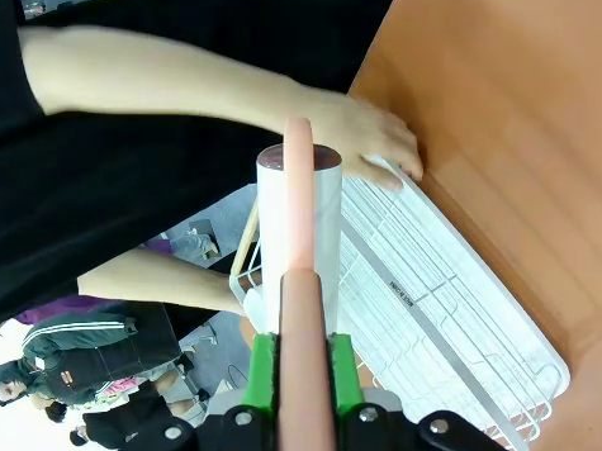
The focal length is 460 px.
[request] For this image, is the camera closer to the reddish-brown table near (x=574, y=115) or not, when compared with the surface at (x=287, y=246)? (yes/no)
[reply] no
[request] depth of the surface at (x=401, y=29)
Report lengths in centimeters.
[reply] Estimated at 47.6 centimeters.
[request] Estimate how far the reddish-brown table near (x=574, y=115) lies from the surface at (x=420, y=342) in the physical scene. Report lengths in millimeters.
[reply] Close to 389 millimeters.
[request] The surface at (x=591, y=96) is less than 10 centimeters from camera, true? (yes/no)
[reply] no
